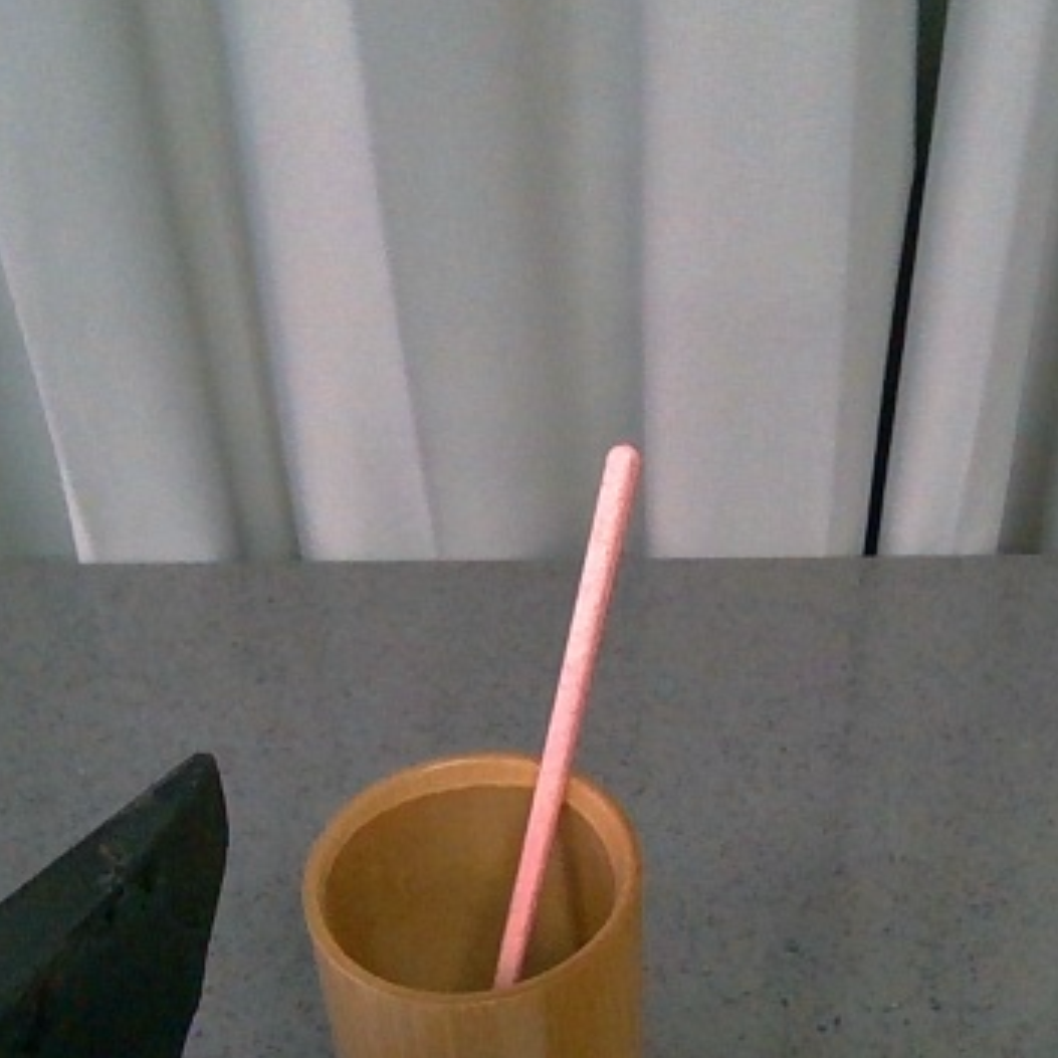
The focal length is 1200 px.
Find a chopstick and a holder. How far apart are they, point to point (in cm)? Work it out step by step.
Chopstick: pixel (568, 709), depth ≈ 31.2 cm
Holder: pixel (477, 1026), depth ≈ 26.5 cm
Gap across the image ≈ 6.6 cm
Depth gap = 31.2 − 26.5 = 4.7 cm
Straight-line distance = √(gap across the image² + depth gap²) = √(6.6² + 4.7²) = 8.1 cm
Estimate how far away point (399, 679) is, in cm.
57.6
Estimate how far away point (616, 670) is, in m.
0.581
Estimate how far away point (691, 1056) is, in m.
0.393
